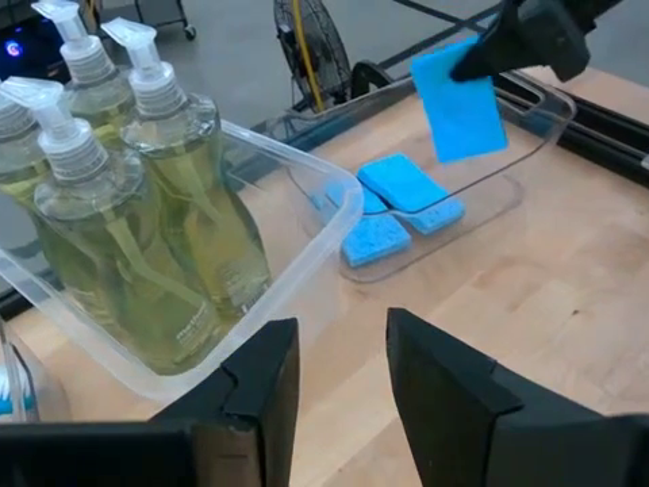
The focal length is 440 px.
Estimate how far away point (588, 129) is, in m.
0.514
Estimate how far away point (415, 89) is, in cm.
60.6
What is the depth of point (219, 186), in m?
0.300
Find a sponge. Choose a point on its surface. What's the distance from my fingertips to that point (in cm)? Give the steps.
Where the fingertips would meet: at (337, 324), depth ≈ 11.0 cm
Sponge: at (460, 103), depth ≈ 38.4 cm
Ahead = object depth - fingertip depth = 38.4 - 11.0 = 27.4 cm
Right of the fingertips ≈ 13.4 cm
Down from the fingertips ≈ -14.6 cm
Distance = sqrt(ahead^2 + right^2 + down^2) = sqrt(27.4^2 + 13.4^2 + (-14.6)^2) = 33.8 cm
